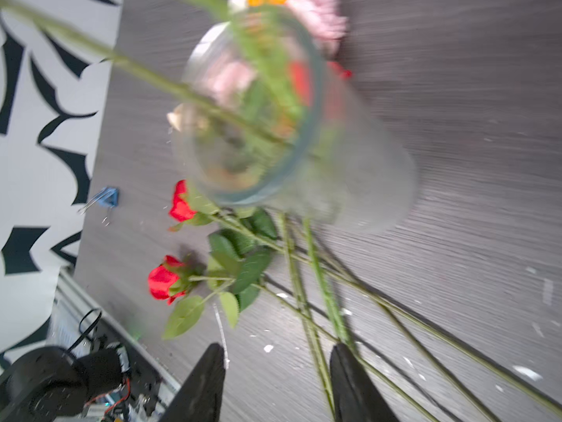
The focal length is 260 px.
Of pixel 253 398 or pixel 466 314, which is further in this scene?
pixel 253 398

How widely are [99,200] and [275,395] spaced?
0.458 meters

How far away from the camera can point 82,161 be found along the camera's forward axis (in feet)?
2.000

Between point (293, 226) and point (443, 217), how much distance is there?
147 millimetres

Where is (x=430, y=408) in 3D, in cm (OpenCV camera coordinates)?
(12.6, 15.6, 22.3)

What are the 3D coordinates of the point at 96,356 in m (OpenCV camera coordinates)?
(-0.288, 0.212, 0.412)

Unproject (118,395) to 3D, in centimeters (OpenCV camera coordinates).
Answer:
(-25.9, 27.6, 42.3)

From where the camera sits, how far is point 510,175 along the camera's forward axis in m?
0.204

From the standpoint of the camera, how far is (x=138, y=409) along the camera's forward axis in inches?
16.17

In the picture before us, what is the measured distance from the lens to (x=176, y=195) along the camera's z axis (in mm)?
340

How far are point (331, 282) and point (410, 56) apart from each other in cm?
22.1

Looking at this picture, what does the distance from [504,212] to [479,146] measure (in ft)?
0.174

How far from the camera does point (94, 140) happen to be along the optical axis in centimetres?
62.0

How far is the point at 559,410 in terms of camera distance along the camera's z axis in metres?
0.184

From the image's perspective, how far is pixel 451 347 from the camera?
0.715 ft

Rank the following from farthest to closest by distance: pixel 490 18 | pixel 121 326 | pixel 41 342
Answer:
pixel 41 342, pixel 121 326, pixel 490 18

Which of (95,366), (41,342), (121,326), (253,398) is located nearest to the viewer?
(253,398)

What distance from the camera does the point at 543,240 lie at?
0.193 meters

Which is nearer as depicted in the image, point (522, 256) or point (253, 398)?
point (522, 256)

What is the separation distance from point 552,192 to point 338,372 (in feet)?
0.719

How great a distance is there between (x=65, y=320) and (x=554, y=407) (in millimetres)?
788

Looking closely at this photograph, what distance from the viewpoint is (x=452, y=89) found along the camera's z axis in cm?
22.8

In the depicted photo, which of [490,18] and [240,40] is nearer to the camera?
[240,40]
